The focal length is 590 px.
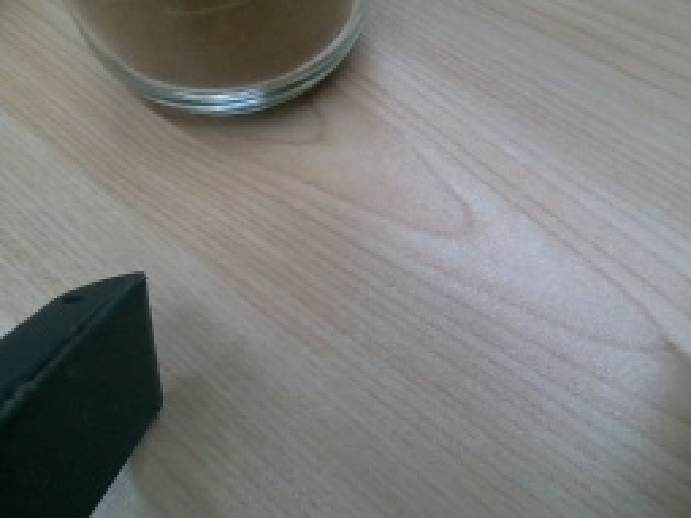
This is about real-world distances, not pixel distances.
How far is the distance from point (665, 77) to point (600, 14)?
21 millimetres

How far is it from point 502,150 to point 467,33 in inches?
1.23

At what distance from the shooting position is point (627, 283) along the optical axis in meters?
0.092

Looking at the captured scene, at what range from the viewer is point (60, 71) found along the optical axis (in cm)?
12.2

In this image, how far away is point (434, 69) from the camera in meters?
0.116

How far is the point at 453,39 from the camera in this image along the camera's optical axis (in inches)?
4.72

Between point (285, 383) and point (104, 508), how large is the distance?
0.094 ft

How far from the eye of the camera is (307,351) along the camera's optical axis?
90 mm

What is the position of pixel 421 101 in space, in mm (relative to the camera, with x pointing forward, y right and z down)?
(112, 15, -30)

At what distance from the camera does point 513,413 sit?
3.29 inches

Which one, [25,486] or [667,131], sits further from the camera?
[667,131]

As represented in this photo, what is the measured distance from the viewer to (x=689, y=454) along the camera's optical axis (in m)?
0.079

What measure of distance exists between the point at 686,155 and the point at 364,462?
0.259 ft

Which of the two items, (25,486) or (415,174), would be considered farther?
(415,174)

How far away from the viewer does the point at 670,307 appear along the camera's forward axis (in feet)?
0.294

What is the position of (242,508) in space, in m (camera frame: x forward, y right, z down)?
(0.080, -0.014, 0.033)

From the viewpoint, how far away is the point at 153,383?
0.255ft

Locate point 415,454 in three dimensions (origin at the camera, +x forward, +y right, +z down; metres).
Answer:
(0.082, 0.010, 0.027)

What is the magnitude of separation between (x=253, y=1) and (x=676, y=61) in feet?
0.278

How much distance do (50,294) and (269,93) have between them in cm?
5.0

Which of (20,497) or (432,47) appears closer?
(20,497)
